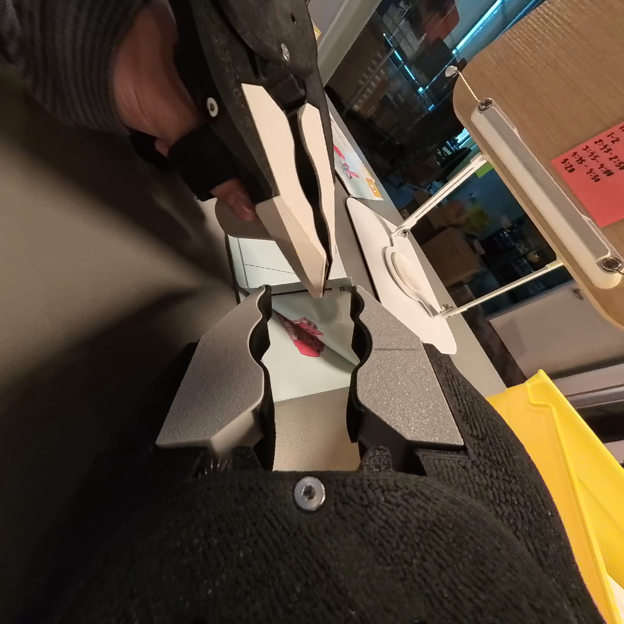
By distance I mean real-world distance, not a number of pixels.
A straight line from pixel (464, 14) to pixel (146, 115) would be 5807 millimetres long.
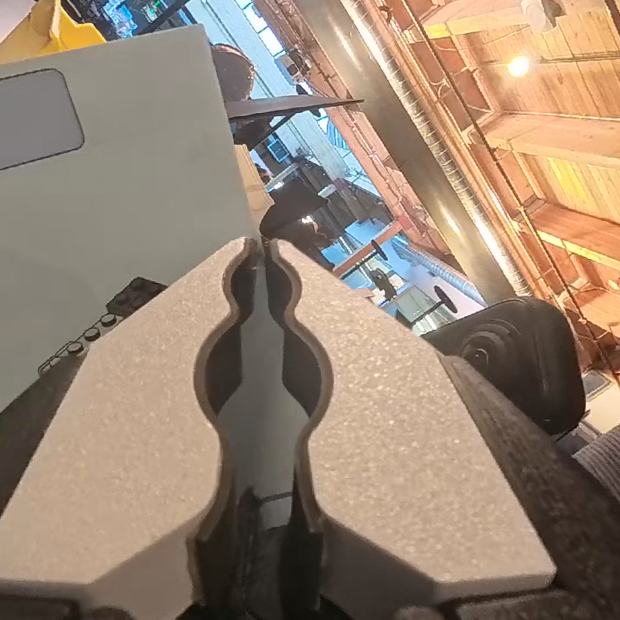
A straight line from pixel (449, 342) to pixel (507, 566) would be 150 millimetres long.
